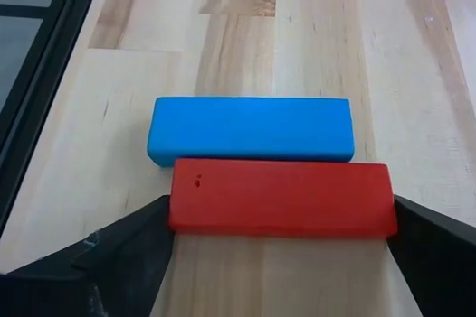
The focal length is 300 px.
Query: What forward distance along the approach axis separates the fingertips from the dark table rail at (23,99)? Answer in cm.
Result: 1.8
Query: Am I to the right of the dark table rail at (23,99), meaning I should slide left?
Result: Yes
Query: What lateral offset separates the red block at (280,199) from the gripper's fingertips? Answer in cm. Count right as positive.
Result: -0.4
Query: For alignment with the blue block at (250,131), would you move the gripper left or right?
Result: left
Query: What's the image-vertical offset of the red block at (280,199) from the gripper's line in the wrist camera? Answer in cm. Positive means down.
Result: -1.3
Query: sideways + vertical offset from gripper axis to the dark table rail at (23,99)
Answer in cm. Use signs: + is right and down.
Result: (-10.1, -3.8)
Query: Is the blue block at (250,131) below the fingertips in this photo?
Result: No
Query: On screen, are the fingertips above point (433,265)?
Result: Yes
